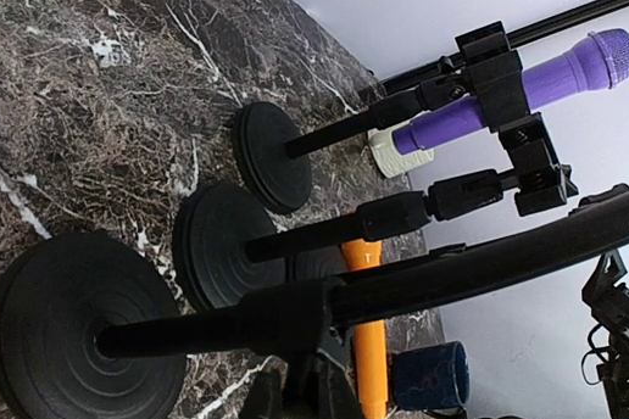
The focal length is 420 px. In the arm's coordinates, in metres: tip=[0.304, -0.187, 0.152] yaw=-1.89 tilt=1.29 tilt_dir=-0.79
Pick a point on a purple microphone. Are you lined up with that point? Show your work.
Purple microphone: pixel (606, 57)
Where the gripper would land if lowered vertically: (299, 387)
Offset right in the image ≈ 0.180 m
Offset up in the image ≈ 0.205 m
Image right, in the arm's axes = (cos(yaw), sin(yaw)) = (cos(-1.89), sin(-1.89)) = (-0.314, -0.949)
Image up, in the arm's axes = (-sin(yaw), cos(yaw)) = (0.949, -0.314)
Move = offset right × image right + offset up × image up = 0.180 × (-0.314, -0.949) + 0.205 × (0.949, -0.314) = (0.138, -0.235) m
Goal = tip + move = (0.304, -0.187) + (0.138, -0.235) = (0.442, -0.422) m
Distance to move = √(0.138² + (-0.235)²) = 0.273 m
Lined up (within 0.02 m)? 0.273 ≥ 0.02, so no
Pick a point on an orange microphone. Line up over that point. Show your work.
Orange microphone: pixel (362, 255)
Where the gripper would land if lowered vertically: (299, 387)
Offset right in the image ≈ 0.298 m
Offset up in the image ≈ 0.164 m
Image right, in the arm's axes = (cos(yaw), sin(yaw)) = (cos(-1.89), sin(-1.89)) = (-0.314, -0.949)
Image up, in the arm's axes = (-sin(yaw), cos(yaw)) = (0.949, -0.314)
Move = offset right × image right + offset up × image up = 0.298 × (-0.314, -0.949) + 0.164 × (0.949, -0.314) = (0.062, -0.334) m
Goal = tip + move = (0.304, -0.187) + (0.062, -0.334) = (0.366, -0.521) m
Distance to move = √(0.062² + (-0.334)²) = 0.340 m
Lined up to begin with (within 0.02 m)? 0.340 ≥ 0.02, so no
